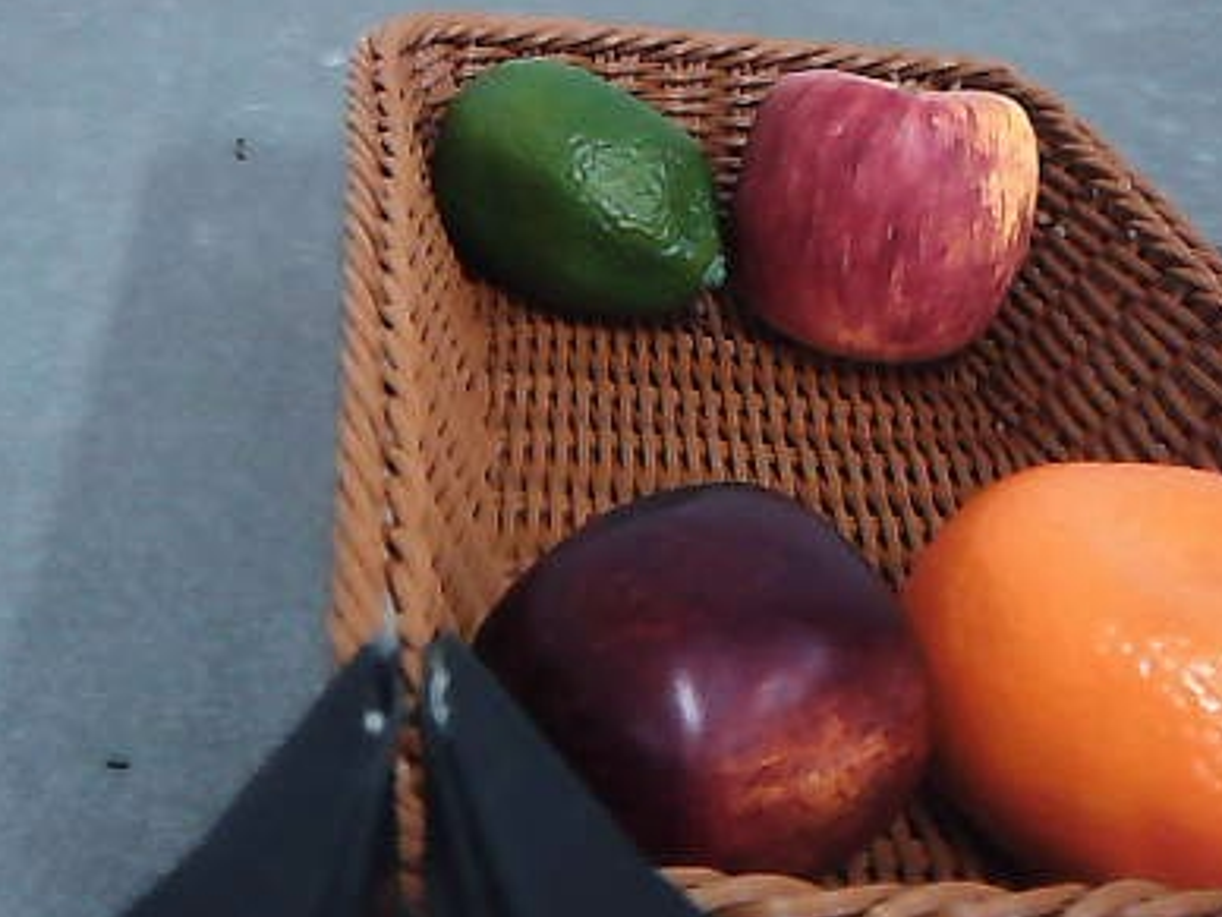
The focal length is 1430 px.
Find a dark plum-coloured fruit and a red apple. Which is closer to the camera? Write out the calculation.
Dark plum-coloured fruit: pixel (722, 672), depth ≈ 19.8 cm
Red apple: pixel (886, 209), depth ≈ 33.0 cm
Compare the depths: 19.8 < 33.0
Closer to the camera: dark plum-coloured fruit
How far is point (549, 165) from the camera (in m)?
0.350
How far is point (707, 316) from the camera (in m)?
0.384
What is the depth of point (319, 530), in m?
0.315
